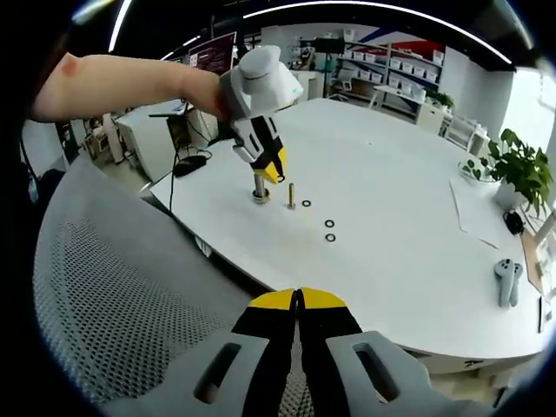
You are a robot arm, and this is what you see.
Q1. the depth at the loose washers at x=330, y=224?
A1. 34.8 cm.

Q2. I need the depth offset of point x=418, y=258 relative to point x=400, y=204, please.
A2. -10.1 cm.

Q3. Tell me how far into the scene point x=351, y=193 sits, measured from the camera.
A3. 40.9 cm.

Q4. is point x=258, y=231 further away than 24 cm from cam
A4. Yes.

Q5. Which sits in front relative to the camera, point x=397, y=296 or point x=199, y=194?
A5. Point x=397, y=296.

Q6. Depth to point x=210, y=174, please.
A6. 47.5 cm.

